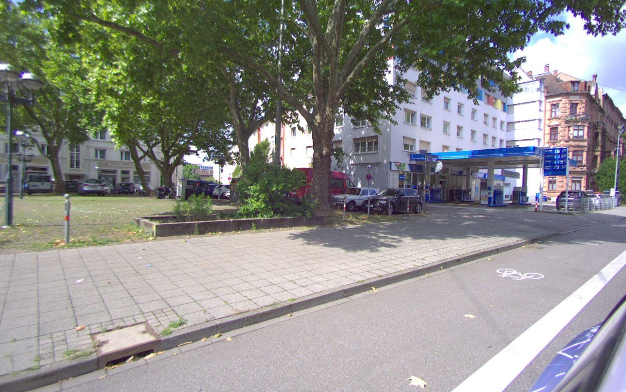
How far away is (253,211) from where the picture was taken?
33.9 ft

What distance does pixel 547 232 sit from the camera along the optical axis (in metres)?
11.9

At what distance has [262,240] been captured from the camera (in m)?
7.94

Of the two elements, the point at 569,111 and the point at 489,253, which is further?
the point at 569,111

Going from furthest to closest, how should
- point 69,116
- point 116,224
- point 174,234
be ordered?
point 69,116 > point 116,224 > point 174,234

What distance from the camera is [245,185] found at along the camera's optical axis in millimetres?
10782

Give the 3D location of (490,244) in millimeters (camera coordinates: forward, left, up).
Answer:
(8928, -5020, -1380)

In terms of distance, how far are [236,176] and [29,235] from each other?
575 centimetres

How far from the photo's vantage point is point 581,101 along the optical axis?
47.1m

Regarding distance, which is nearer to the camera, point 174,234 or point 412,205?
point 174,234

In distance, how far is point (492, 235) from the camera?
10.8 m

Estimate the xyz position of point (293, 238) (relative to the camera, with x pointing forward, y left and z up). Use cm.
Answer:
(853, 40, -117)

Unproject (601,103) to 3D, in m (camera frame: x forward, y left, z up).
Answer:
(53.07, -48.00, 14.01)

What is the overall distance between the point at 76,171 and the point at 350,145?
42.8 m

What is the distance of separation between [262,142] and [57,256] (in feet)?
150

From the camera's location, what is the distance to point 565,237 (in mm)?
11587

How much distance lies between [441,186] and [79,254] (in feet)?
119

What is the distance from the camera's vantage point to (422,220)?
14.2 metres

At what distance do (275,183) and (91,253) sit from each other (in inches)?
212

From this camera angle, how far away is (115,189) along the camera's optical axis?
39650 mm

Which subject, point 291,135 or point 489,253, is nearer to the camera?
point 489,253

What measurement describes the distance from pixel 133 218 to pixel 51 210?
423 centimetres

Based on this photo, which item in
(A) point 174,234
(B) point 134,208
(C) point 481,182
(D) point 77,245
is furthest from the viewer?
(C) point 481,182
